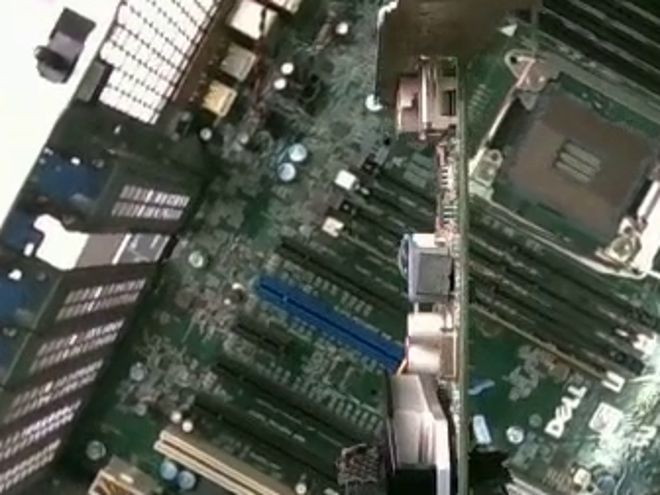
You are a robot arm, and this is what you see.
(1) Which one is farther, camera-wise: the gpu at x=429, y=338 or the CPU socket at x=592, y=164?
[1] the CPU socket [2] the gpu
Solution: [1]
(2) Roughly how much farther back than point x=146, y=69 is point x=220, y=397?
[1] 1 cm [2] 4 cm [3] 7 cm [4] 2 cm
Solution: [3]
(3) Please give distance of the CPU socket at x=592, y=164 from point x=173, y=52.
[1] 69 cm [2] 36 cm [3] 19 cm
Solution: [3]
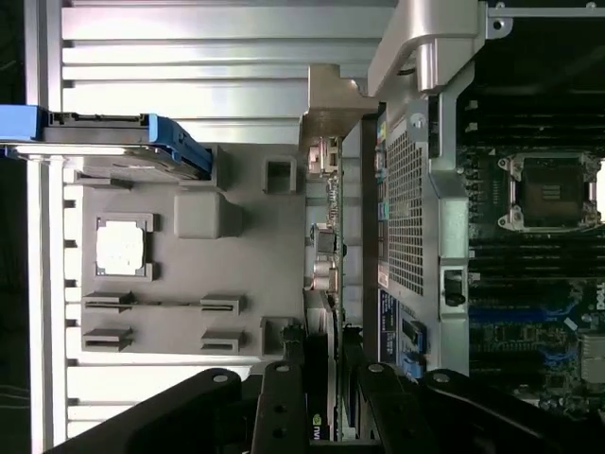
(4) Which one is farther, camera-wise: the case at x=406, y=189 or the gpu at x=326, y=278?
[1] the case [2] the gpu
Solution: [1]
(5) Roughly how much farther back than point x=446, y=49 is point x=58, y=297?
[1] 17 cm [2] 30 cm [3] 54 cm
Solution: [1]
(6) Please give distance of the gpu at x=326, y=278 from the case at x=406, y=189.
[1] 50 cm [2] 26 cm [3] 96 cm [4] 13 cm
Solution: [4]
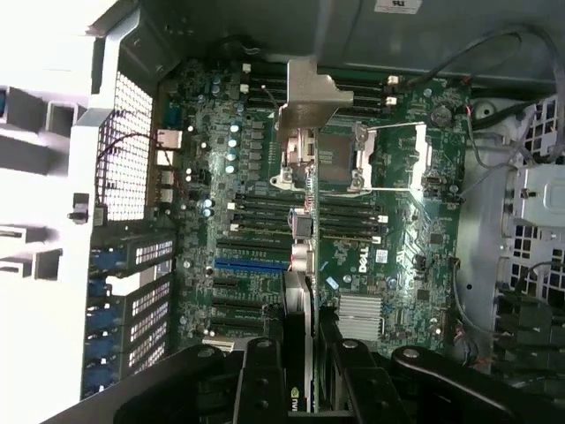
(7) Which one is farther, camera-wise: point x=109, y=185 or point x=182, y=137?
[1] point x=182, y=137 [2] point x=109, y=185
Solution: [1]
(8) Please give distance of point x=109, y=185 from point x=165, y=29.
[1] 21 cm [2] 13 cm
Solution: [2]
